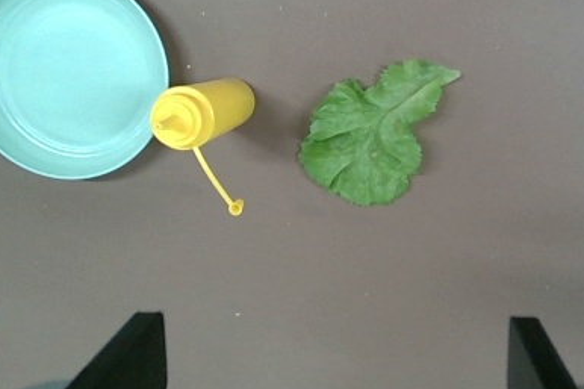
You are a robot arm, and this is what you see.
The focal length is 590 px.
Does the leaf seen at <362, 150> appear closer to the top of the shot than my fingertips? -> yes
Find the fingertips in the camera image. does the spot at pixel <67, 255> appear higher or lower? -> higher
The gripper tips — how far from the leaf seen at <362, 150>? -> 0.397 m
